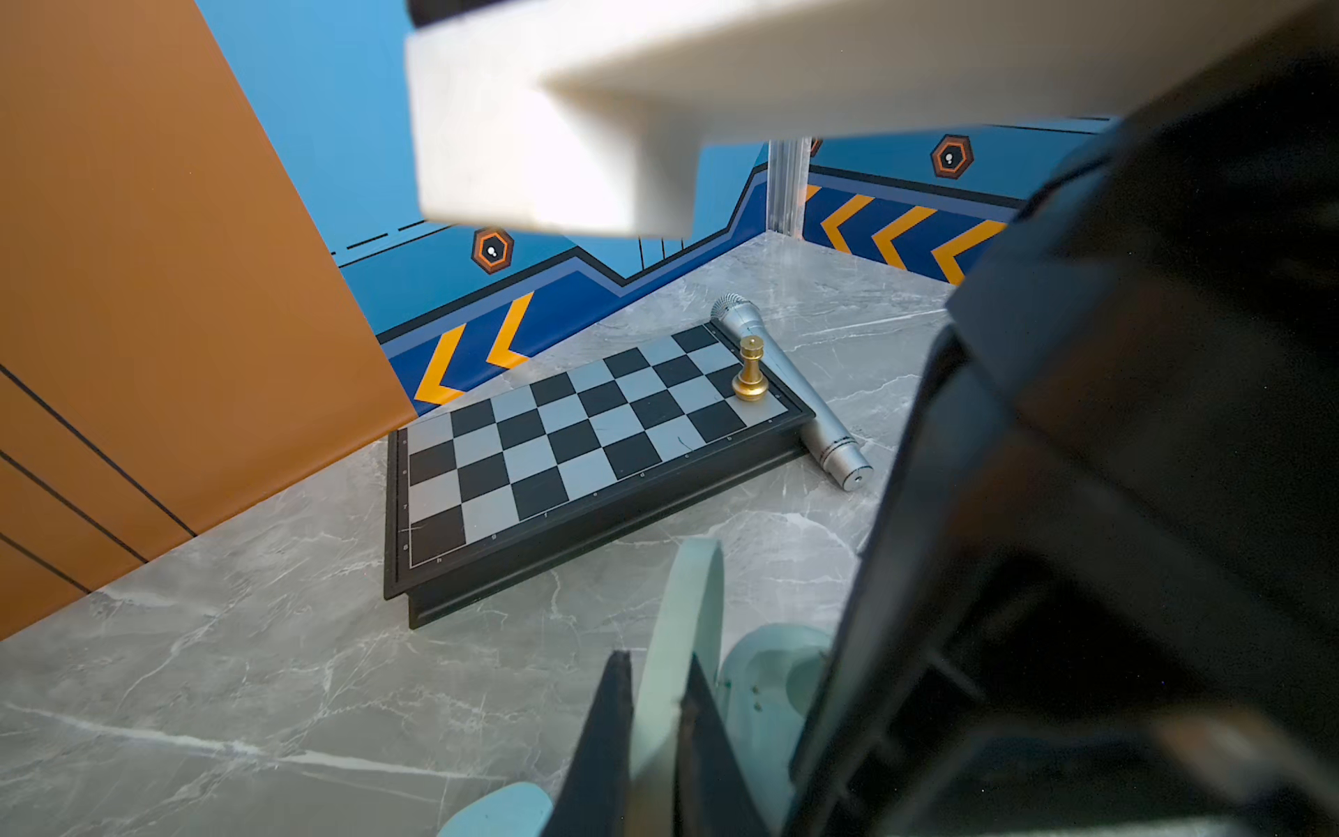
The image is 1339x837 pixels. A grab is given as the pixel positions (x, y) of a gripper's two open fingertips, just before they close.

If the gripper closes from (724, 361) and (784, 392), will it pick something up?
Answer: Yes

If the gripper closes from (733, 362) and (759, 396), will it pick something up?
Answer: Yes

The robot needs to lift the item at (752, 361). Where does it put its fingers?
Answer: [[713, 381], [787, 370]]

